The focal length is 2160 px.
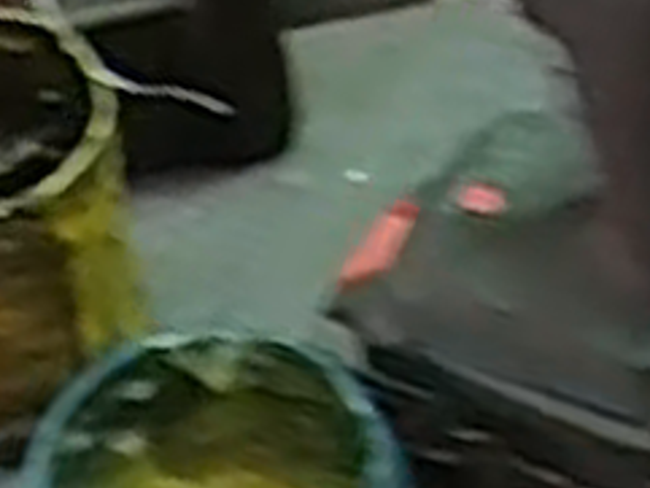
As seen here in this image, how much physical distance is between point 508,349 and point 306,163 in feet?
0.704

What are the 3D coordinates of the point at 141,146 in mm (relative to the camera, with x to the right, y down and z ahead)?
(-59, -31, 692)

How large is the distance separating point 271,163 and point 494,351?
0.214m

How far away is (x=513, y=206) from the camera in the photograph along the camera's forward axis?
20.03 inches

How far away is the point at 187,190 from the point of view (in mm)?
696

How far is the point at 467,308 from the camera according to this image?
504 millimetres

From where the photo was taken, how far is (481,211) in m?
0.515

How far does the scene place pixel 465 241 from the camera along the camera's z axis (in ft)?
1.669

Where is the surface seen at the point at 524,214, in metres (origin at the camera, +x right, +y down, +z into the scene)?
(0.047, -0.007, 0.506)

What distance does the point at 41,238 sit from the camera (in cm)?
56.1

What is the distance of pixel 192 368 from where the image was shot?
21.14 inches

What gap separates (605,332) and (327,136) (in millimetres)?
230

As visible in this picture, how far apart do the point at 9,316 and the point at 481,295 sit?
0.468 ft

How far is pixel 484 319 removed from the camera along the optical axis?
0.501m

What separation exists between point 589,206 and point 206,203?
0.214 m

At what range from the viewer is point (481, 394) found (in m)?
0.511

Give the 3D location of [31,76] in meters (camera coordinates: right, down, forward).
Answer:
(-0.082, -0.047, 0.606)
